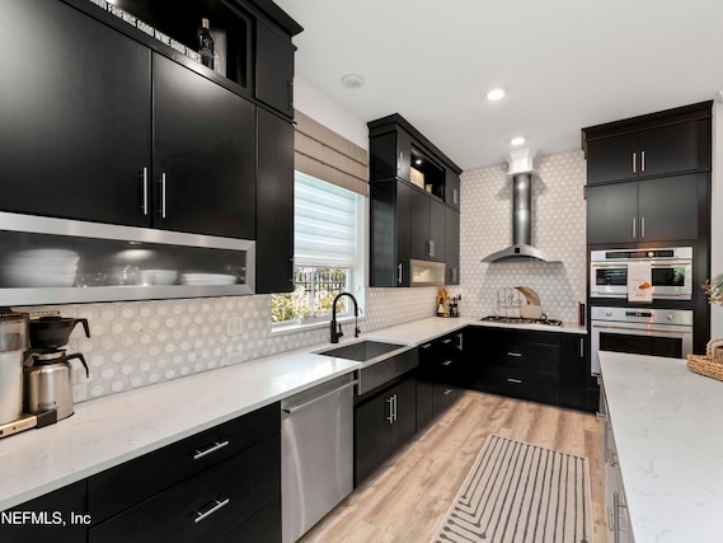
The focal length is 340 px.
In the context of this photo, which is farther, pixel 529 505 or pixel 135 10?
pixel 529 505

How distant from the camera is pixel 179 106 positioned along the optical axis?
4.63 ft

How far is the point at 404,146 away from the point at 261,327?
2.19 m

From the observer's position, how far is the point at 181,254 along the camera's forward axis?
1432 millimetres

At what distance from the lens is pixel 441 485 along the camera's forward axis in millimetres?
2332

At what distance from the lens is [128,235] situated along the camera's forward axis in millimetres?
1239

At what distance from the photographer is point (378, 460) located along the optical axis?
2361 mm

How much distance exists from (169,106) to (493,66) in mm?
2104

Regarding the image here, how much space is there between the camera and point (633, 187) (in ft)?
10.7

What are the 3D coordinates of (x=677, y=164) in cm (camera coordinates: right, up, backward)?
(281, 95, -308)

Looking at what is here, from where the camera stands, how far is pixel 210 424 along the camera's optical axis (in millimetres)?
1268

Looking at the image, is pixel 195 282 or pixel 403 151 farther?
pixel 403 151

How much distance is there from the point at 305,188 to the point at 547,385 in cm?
326

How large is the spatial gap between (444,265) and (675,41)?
8.68 feet

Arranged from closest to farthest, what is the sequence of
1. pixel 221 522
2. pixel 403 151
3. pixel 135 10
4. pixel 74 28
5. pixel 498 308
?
pixel 74 28, pixel 221 522, pixel 135 10, pixel 403 151, pixel 498 308

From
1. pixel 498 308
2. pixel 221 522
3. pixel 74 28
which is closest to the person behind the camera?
pixel 74 28

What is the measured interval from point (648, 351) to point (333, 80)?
3609 mm

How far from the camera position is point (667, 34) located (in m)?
2.07

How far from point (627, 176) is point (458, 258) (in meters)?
2.05

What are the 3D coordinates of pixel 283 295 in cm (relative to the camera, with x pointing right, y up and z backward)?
(-60, -18, -261)

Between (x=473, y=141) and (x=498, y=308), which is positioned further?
(x=498, y=308)

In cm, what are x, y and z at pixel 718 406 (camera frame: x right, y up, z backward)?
(146, -55, -142)

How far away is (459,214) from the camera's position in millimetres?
4781
